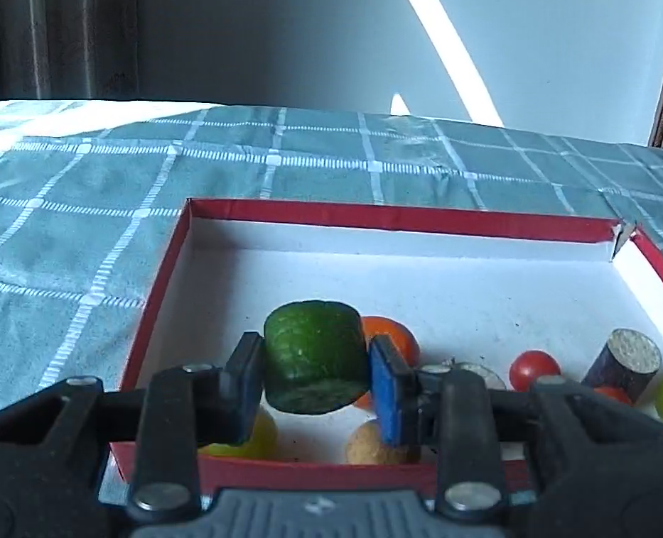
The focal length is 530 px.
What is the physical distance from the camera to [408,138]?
1.837 ft

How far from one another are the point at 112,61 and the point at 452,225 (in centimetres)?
111.8

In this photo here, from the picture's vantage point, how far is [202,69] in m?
1.188

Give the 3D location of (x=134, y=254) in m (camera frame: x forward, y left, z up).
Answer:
(0.326, 0.127, 0.008)

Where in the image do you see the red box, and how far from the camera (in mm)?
(405, 218), 346 mm

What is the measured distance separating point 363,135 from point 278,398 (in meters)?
0.458

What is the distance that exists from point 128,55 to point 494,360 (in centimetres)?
121.4

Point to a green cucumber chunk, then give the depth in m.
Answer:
[315, 363], 0.130 m

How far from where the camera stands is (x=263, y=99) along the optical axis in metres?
1.202

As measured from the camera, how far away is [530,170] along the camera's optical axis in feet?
1.709

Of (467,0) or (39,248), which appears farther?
(467,0)

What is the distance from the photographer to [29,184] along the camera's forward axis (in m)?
0.390

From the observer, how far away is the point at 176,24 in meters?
1.138

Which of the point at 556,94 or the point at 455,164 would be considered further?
the point at 556,94

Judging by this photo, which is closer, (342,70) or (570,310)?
(570,310)

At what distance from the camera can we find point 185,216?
0.317m

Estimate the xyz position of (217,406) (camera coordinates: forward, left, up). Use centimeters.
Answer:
(10.4, 2.3, -2.8)

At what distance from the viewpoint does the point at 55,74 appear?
3.305 feet

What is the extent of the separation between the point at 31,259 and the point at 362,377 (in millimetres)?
272
